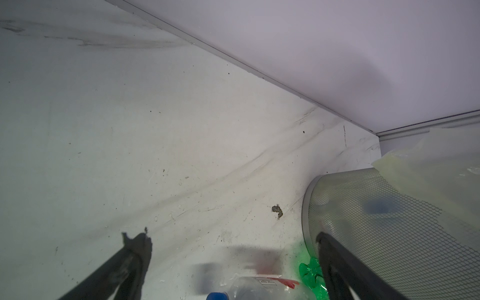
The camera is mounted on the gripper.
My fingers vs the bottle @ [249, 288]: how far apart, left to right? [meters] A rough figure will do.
Estimate: 0.02 m right.

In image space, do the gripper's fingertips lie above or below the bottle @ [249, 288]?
The gripper's fingertips appear above the bottle @ [249, 288] in the image.

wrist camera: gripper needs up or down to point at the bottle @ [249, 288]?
Down, in the image.

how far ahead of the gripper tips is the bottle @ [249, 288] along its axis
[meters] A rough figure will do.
Around 0.08 m forward.

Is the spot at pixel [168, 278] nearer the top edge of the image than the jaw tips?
No.

